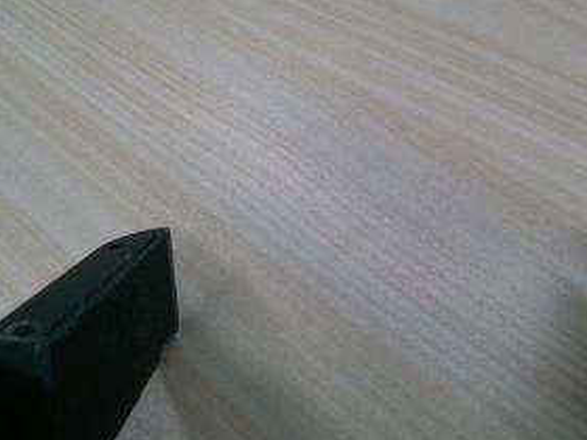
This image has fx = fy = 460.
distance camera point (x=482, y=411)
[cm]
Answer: 8.7
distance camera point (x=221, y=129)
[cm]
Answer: 12.5
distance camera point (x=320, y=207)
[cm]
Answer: 11.2
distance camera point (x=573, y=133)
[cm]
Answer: 11.4
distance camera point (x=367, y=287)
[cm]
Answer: 10.2
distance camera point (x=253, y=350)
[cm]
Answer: 9.8
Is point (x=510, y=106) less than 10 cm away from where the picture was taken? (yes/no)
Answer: No.
